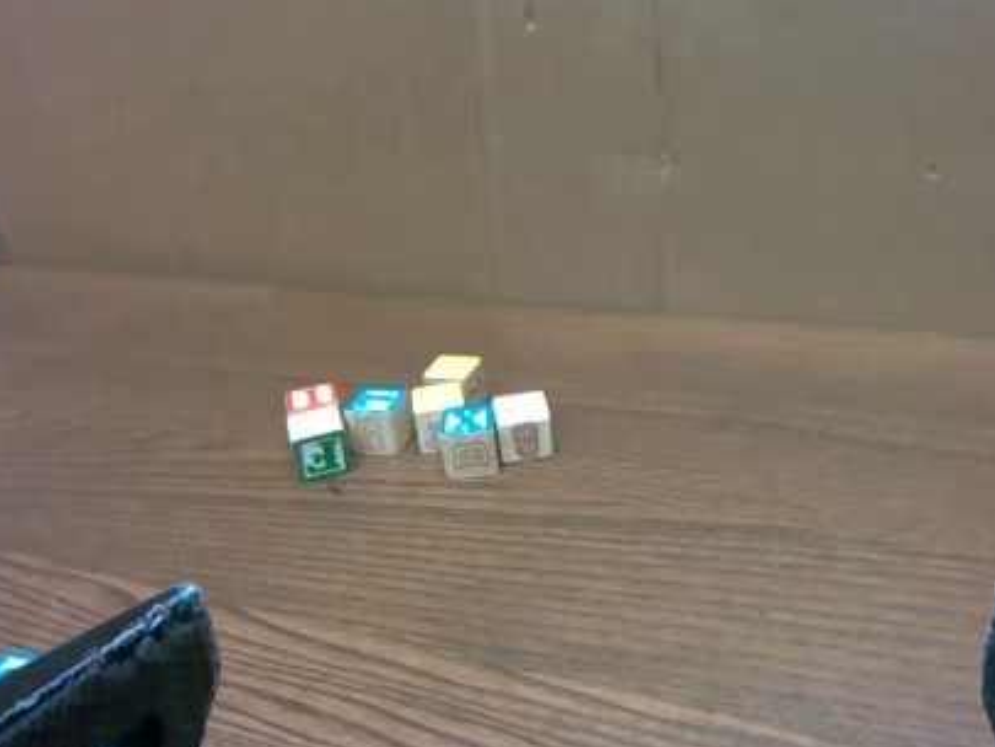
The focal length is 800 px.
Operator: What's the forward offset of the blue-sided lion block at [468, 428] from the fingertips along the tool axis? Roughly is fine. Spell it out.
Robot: Thirty-two centimetres
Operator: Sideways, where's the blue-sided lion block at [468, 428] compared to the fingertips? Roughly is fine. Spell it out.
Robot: Seven centimetres to the left
